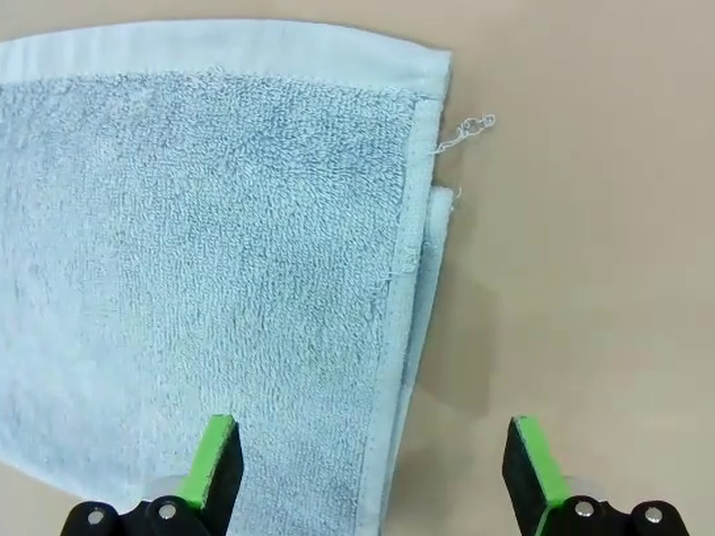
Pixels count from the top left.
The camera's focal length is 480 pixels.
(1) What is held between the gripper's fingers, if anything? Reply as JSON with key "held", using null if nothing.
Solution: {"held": null}
(2) Distance of the surface at x=55, y=503 from the lens? Reply in plain English.
Solution: 20.1 cm.
(3) Going by depth from the camera, is the surface at x=618, y=5 the nearer one relative to the surface at x=276, y=443?
Solution: yes
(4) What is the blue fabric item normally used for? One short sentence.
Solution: It is normally used for drying or wiping things.
(5) Could you estimate how far the surface at x=519, y=422 is from the camera? Reply in plain English.
Solution: 11.6 cm from the camera.
(6) What's the distance from my viewpoint to the towel at pixel x=183, y=252? Reply in plain English.
Solution: Depth: 15.5 cm.
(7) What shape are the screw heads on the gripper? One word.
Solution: Round
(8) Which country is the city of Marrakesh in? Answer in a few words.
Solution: It's in Morocco
